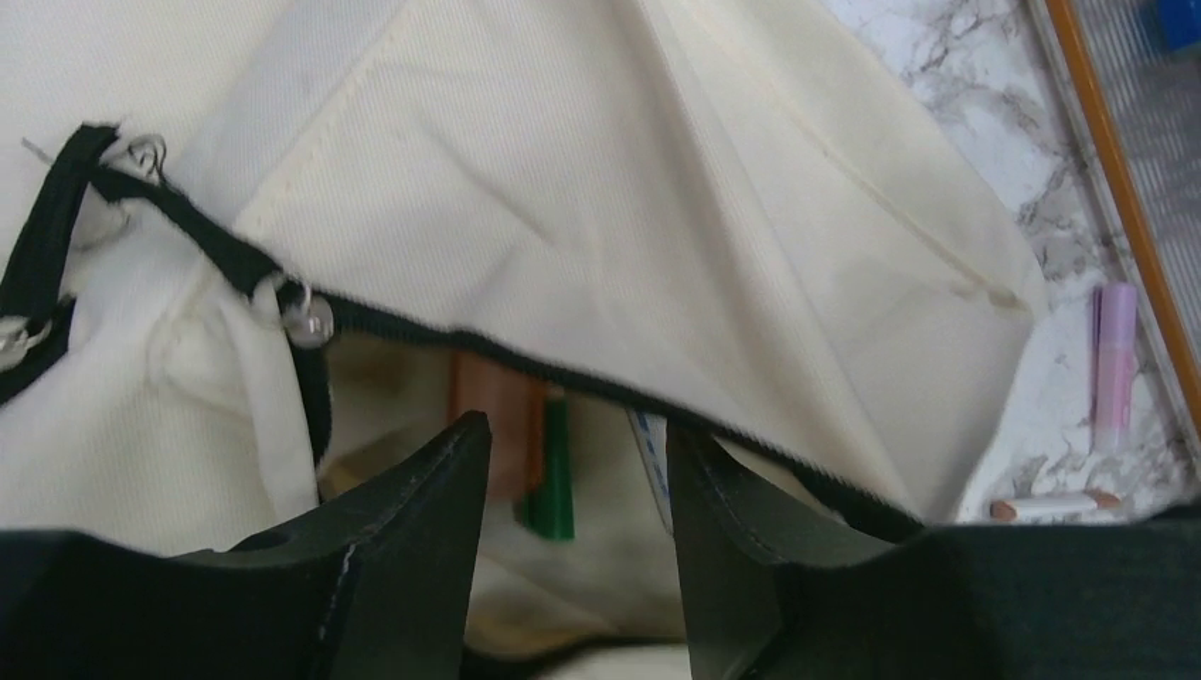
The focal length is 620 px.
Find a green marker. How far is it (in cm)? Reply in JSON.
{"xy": [554, 475], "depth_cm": 17.9}
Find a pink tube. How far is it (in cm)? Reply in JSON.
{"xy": [1115, 360], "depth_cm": 41.7}
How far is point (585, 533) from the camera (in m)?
0.188
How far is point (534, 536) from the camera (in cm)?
18.1
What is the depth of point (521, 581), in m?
0.183
